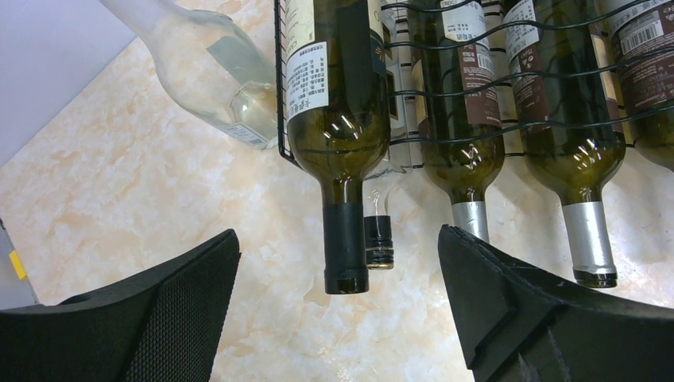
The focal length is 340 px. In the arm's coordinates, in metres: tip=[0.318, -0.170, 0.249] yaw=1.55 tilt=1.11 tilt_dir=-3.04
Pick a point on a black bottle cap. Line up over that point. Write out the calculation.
Black bottle cap: at (602, 280)
Spot straight below the gripper: (389, 254)
Offset right in the image ~ 0.168 m
Offset up in the image ~ -0.023 m
Image right, in the arm's axes = (cos(yaw), sin(yaw)) = (cos(1.55), sin(1.55)) = (0.021, 1.000)
Image up, in the arm's axes = (-sin(yaw), cos(yaw)) = (-1.000, 0.021)
Move = offset right * image right + offset up * image up = 0.168 * (0.021, 1.000) + (-0.023) * (-1.000, 0.021) = (0.027, 0.168) m
Goal = tip + move = (0.318, -0.170) + (0.027, 0.168) = (0.345, -0.002) m
Distance to move = sqrt(0.027**2 + 0.168**2) = 0.170 m
Lined up before moving (within 0.02 m)? 0.170 >= 0.02, so no
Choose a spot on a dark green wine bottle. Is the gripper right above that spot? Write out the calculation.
Dark green wine bottle: at (462, 165)
Spot straight below the gripper: (389, 254)
Offset right in the image ~ 0.066 m
Offset up in the image ~ 0.074 m
Image right, in the arm's axes = (cos(yaw), sin(yaw)) = (cos(1.55), sin(1.55)) = (0.021, 1.000)
Image up, in the arm's axes = (-sin(yaw), cos(yaw)) = (-1.000, 0.021)
Move = offset right * image right + offset up * image up = 0.066 * (0.021, 1.000) + 0.074 * (-1.000, 0.021) = (-0.073, 0.068) m
Goal = tip + move = (0.318, -0.170) + (-0.073, 0.068) = (0.245, -0.102) m
Distance to move = sqrt((-0.073)**2 + 0.068**2) = 0.100 m
Lined up (within 0.02 m)? 0.100 >= 0.02, so no
